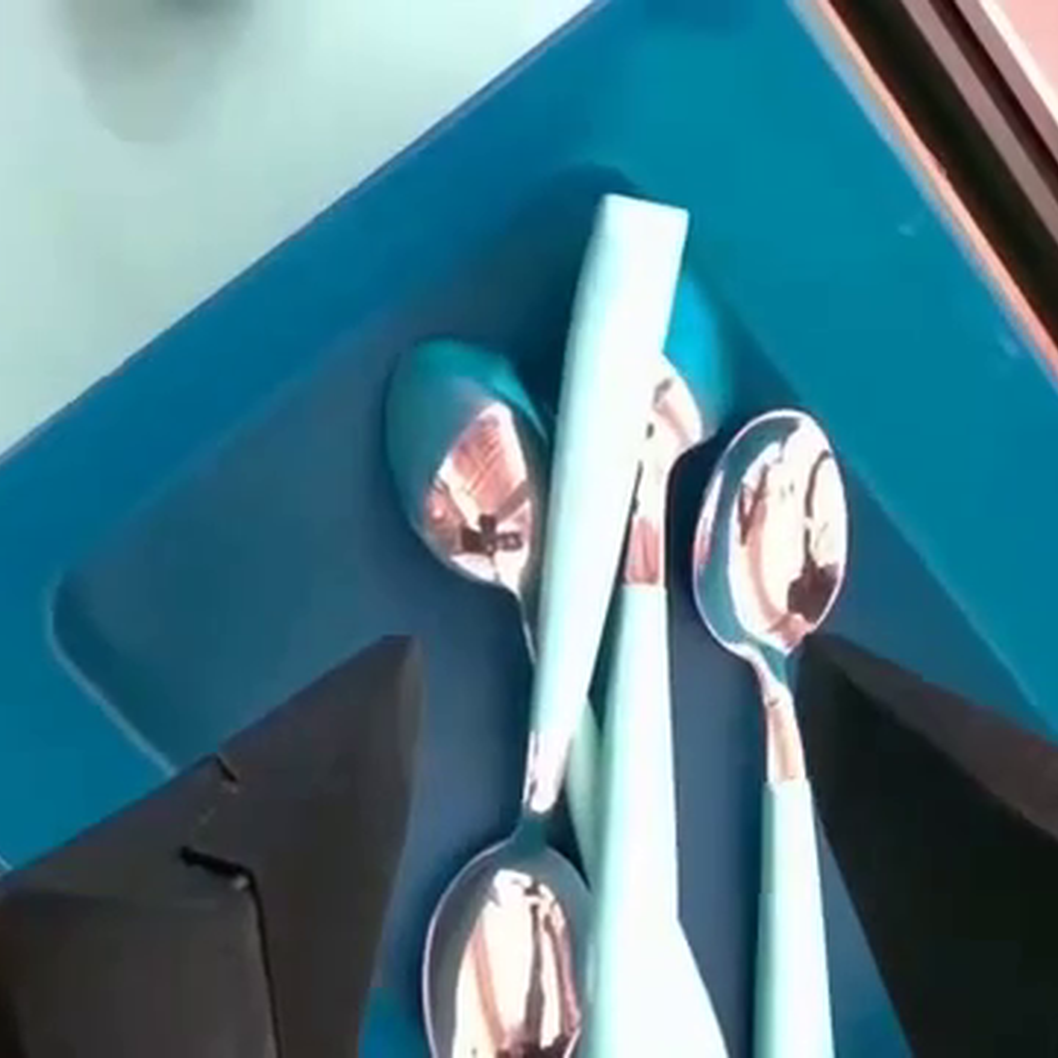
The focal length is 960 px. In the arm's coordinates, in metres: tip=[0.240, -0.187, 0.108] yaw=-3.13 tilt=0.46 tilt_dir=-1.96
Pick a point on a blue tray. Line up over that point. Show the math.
Blue tray: pixel (944, 442)
Spot straight below the gripper: (500, 643)
Error right in the picture ≈ 0.094 m
Error up in the picture ≈ 0.044 m
Picture right, in the arm's axes = (cos(yaw), sin(yaw)) = (cos(-3.13), sin(-3.13)) = (-1.000, -0.012)
Picture up, in the arm's axes = (-sin(yaw), cos(yaw)) = (0.012, -1.000)
Move = error right × picture right + error up × picture up = 0.094 × (-1.000, -0.012) + 0.044 × (0.012, -1.000) = (-0.093, -0.045) m
New position = tip + move = (0.240, -0.187) + (-0.093, -0.045) = (0.147, -0.232) m
Length of the move = √((-0.093)² + (-0.045)²) = 0.103 m
Lined up before moving (within 0.02 m)? 0.103 ≥ 0.02, so no
